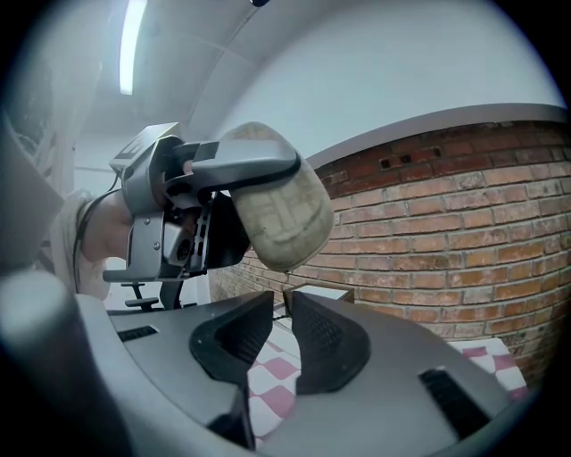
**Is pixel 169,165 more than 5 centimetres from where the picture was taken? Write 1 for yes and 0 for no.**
1

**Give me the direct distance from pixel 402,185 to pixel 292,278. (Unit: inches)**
25.1

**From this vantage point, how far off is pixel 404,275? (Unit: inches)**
13.4

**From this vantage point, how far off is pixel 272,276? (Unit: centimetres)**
79.4

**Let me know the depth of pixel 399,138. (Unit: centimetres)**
35.0

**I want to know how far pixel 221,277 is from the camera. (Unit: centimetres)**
144.6

